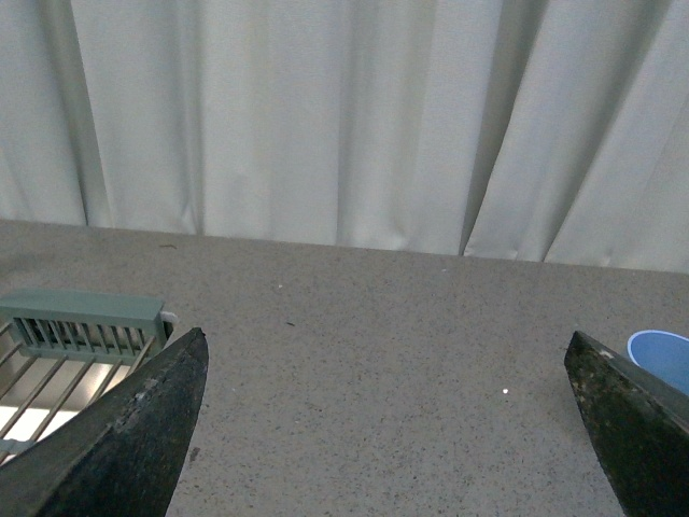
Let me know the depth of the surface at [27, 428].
About 16.1 inches.
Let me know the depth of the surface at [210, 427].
About 15.2 inches.
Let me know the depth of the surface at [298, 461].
About 14.3 inches.
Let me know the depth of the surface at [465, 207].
About 24.1 inches.
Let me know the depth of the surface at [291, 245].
About 25.6 inches.
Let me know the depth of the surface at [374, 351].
About 18.7 inches.
